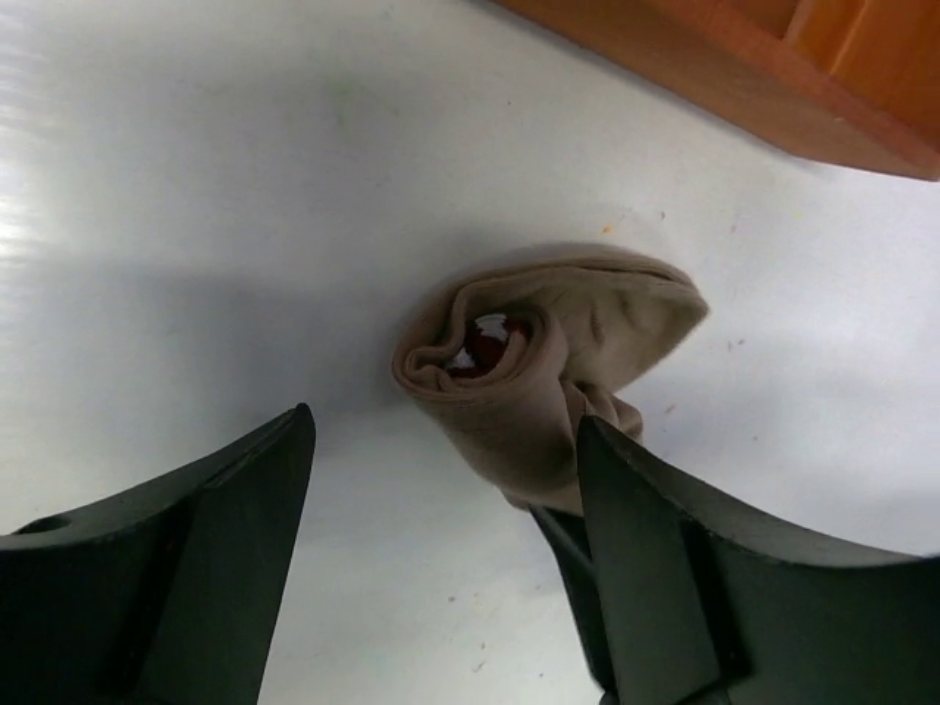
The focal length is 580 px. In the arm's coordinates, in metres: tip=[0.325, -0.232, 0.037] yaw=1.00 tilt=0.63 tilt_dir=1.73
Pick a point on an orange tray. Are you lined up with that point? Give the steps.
Orange tray: at (735, 74)
Spot straight below the gripper: (445, 424)
Error right in the image ≈ 0.065 m
Error up in the image ≈ 0.082 m
Image right, in the arm's axes = (cos(yaw), sin(yaw)) = (cos(1.00), sin(1.00)) = (0.540, 0.841)
Image up, in the arm's axes = (-sin(yaw), cos(yaw)) = (-0.841, 0.540)
Move = error right × image right + error up × image up = 0.065 × (0.540, 0.841) + 0.082 × (-0.841, 0.540) = (-0.034, 0.099) m
Target = tip + move = (0.325, -0.232) + (-0.034, 0.099) = (0.291, -0.133) m
Distance to move = √((-0.034)² + 0.099²) = 0.105 m
Lined up (within 0.02 m)? 0.105 ≥ 0.02, so no
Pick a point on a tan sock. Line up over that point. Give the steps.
Tan sock: at (558, 351)
Spot straight below the gripper: (445, 424)
Error right in the image ≈ 0.036 m
Error up in the image ≈ 0.012 m
Image right, in the arm's axes = (cos(yaw), sin(yaw)) = (cos(1.00), sin(1.00)) = (0.540, 0.841)
Image up, in the arm's axes = (-sin(yaw), cos(yaw)) = (-0.841, 0.540)
Move = error right × image right + error up × image up = 0.036 × (0.540, 0.841) + 0.012 × (-0.841, 0.540) = (0.009, 0.037) m
Target = tip + move = (0.325, -0.232) + (0.009, 0.037) = (0.334, -0.195) m
Distance to move = √(0.009² + 0.037²) = 0.038 m
Already lined up (within 0.02 m)? 0.038 ≥ 0.02, so no
